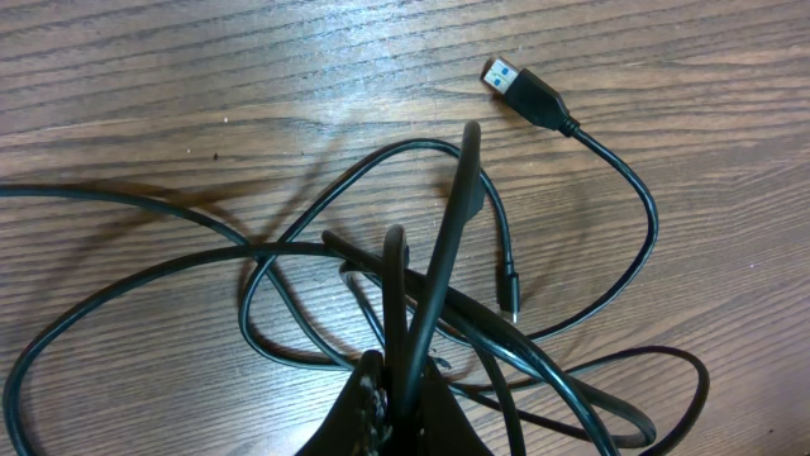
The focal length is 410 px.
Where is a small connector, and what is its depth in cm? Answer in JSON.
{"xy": [533, 99], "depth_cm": 18.7}
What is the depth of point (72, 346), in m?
0.174
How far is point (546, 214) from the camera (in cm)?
22.3
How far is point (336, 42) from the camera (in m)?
0.169
